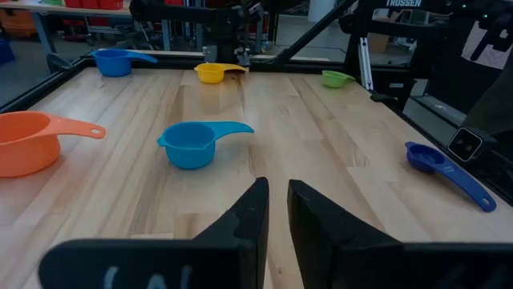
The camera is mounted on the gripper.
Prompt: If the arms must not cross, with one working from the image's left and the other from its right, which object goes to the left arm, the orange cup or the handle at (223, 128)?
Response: the orange cup

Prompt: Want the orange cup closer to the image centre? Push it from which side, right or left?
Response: left

